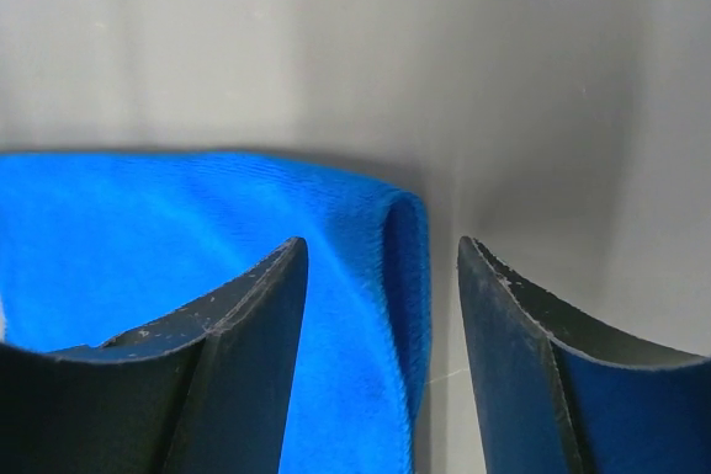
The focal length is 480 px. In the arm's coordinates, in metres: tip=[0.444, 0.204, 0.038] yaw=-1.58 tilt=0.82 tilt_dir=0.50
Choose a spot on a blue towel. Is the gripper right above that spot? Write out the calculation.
Blue towel: pixel (113, 239)
Going straight down, the gripper lands at: (399, 238)
Gap right in the image ≈ -0.157 m
Gap up in the image ≈ -0.025 m
Image right, in the arm's axes = (cos(yaw), sin(yaw)) = (cos(-1.58), sin(-1.58)) = (-0.009, -1.000)
Image up, in the arm's axes = (-sin(yaw), cos(yaw)) = (1.000, -0.009)
Move = gap right · image right + gap up · image up = -0.157 · (-0.009, -1.000) + (-0.025) · (1.000, -0.009) = (-0.024, 0.157) m
Goal = tip + move = (0.444, 0.204) + (-0.024, 0.157) = (0.420, 0.361) m
Length of the move = √((-0.024)² + 0.157²) = 0.159 m
Lined up (within 0.02 m)? 0.159 ≥ 0.02, so no
